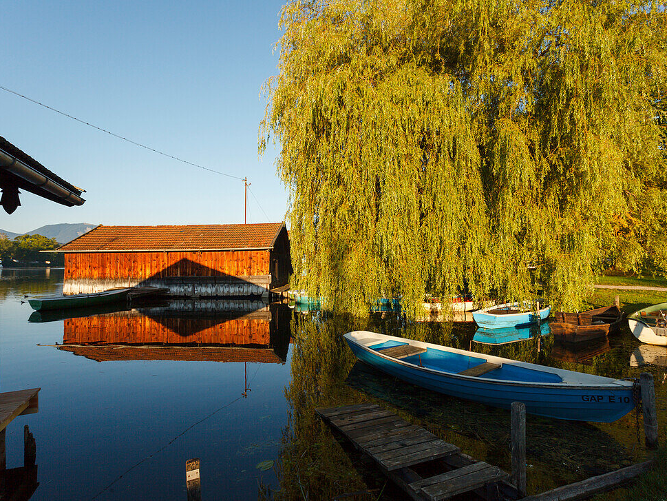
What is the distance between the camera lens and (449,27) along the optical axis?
11.8 m

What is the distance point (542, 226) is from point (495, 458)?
7.05 meters

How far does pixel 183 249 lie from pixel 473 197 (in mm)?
24528

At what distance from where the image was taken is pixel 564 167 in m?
11.1

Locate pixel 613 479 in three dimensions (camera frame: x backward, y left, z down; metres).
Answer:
(-4.98, -3.75, 3.06)

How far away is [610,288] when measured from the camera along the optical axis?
2458cm

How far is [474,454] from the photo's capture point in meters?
6.36

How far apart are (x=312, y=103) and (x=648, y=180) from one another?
15989 mm

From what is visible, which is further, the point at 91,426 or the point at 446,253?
the point at 446,253

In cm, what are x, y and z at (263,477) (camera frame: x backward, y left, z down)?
(-599, 109, 356)

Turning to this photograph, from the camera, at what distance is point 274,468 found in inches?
245

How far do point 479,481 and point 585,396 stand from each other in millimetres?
3471

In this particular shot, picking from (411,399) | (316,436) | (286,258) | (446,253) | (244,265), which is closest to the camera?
(316,436)

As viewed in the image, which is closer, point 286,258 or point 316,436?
point 316,436

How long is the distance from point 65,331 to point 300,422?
15600 millimetres

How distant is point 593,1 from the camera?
11.5 meters

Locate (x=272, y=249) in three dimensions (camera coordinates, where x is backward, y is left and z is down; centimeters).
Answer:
(-3079, 486, -5)

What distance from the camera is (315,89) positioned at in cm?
1165

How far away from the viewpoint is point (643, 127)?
46.3 ft

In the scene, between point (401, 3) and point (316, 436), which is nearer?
point (316, 436)

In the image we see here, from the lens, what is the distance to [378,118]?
36.7ft

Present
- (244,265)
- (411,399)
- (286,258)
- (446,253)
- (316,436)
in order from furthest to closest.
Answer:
(286,258) → (244,265) → (446,253) → (411,399) → (316,436)

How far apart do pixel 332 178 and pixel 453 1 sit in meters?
6.50
